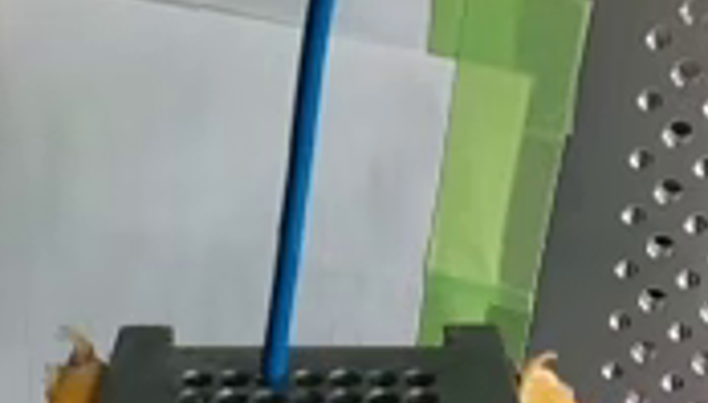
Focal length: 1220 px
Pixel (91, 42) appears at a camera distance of 46.6 centimetres.
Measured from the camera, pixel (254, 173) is 46.5 centimetres away.
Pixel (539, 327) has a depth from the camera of 44.2 centimetres.
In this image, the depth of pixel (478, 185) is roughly 43.0 centimetres.
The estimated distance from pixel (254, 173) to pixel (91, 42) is 8.0 centimetres.
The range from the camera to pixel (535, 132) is 41.7 centimetres.
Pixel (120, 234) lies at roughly 50.2 centimetres from the camera.
